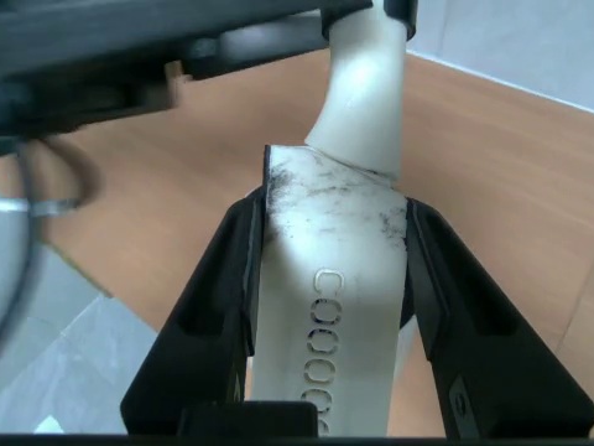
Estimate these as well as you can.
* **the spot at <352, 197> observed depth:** 12.3 centimeters.
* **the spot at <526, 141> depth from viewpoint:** 55.8 centimeters.
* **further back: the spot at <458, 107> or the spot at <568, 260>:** The spot at <458, 107>.
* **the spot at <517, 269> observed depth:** 44.7 centimeters.
